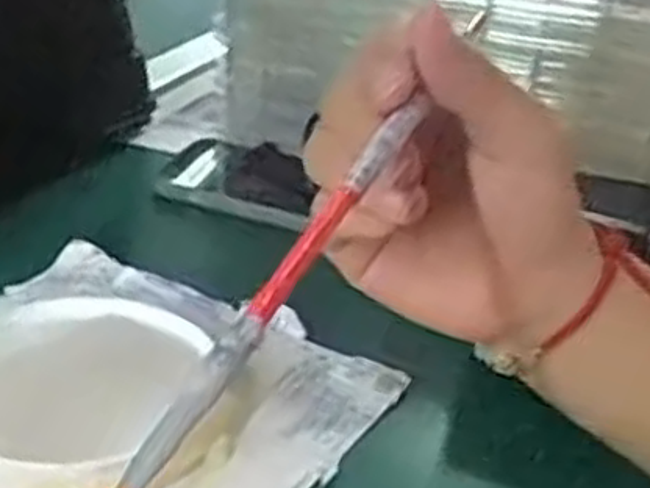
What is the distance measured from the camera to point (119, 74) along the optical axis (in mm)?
680

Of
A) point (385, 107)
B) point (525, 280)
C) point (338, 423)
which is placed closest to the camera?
point (385, 107)

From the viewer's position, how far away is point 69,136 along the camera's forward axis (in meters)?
0.667

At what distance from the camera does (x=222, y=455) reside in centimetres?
40.8

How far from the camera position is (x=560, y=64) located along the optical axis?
0.578 m

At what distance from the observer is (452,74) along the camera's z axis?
285mm

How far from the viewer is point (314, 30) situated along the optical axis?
63.0 centimetres

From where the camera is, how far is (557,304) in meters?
0.341

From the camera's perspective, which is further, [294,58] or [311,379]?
[294,58]

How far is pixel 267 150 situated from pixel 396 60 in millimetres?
389

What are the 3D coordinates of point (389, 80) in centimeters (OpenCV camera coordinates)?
(1.7, -4.3, 27.7)

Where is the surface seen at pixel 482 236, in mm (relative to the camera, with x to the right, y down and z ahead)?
(48, -2, 322)

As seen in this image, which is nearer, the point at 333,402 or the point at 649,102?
the point at 333,402

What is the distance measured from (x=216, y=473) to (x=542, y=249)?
157mm

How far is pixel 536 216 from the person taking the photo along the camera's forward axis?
32.1cm

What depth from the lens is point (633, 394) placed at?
1.220 feet

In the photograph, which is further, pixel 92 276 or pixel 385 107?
pixel 92 276

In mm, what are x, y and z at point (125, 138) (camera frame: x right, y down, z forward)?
(-133, -70, 694)

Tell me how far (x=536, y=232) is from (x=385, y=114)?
7.5cm

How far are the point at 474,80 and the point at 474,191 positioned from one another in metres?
0.038

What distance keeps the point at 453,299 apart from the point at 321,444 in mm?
115

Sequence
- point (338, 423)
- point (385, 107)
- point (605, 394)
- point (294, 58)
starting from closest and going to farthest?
point (385, 107), point (605, 394), point (338, 423), point (294, 58)

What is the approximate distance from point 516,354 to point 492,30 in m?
0.282
